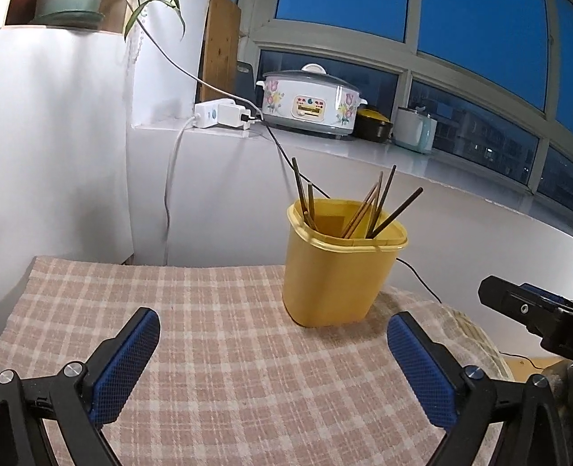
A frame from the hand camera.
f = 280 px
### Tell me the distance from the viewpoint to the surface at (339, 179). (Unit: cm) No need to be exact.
The distance between the lens and the surface at (339, 179) is 48 centimetres.

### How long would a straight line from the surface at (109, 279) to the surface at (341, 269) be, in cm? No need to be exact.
The surface at (341, 269) lies at a distance from the surface at (109, 279) of about 33 centimetres.

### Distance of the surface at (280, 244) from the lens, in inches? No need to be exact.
The distance between the lens and the surface at (280, 244) is 22 inches.

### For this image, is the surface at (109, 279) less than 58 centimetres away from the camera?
Yep.

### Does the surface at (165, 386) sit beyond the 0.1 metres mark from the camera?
Yep.

